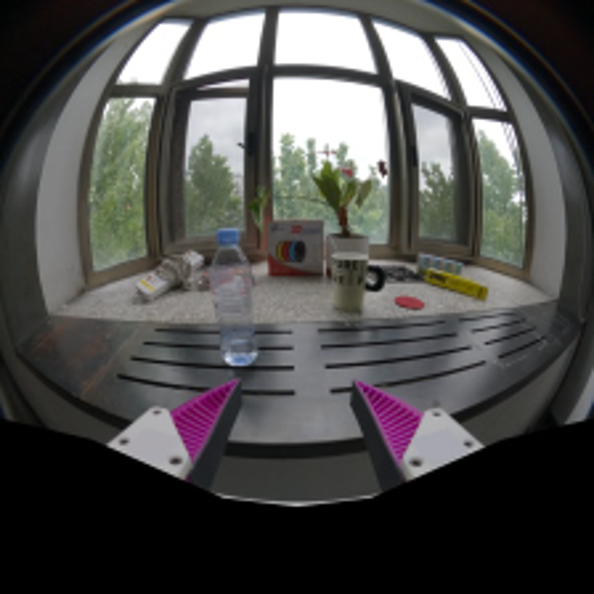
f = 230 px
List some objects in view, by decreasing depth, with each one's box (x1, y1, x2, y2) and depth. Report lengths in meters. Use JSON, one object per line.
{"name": "red and white box", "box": [268, 220, 324, 276], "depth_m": 0.853}
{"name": "yellow box", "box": [424, 268, 488, 300], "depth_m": 0.754}
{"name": "potted plant", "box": [247, 186, 270, 233], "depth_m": 0.752}
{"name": "potted plant", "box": [313, 162, 371, 273], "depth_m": 0.718}
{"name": "red round coaster", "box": [395, 297, 424, 310], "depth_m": 0.592}
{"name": "white mug", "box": [331, 252, 369, 310], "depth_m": 0.528}
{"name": "clear plastic water bottle", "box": [209, 228, 257, 366], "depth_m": 0.313}

